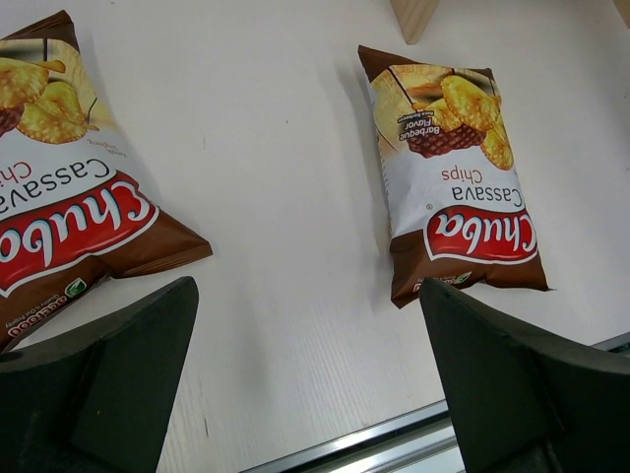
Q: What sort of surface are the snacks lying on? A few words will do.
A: A flat, pale grey or white surface
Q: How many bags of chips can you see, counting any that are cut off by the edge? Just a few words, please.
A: Two bags
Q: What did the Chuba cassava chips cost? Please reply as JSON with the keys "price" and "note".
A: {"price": null, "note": "The photo can't show what the chips cost."}
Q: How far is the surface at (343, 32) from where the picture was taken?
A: Approx. 48.8 cm
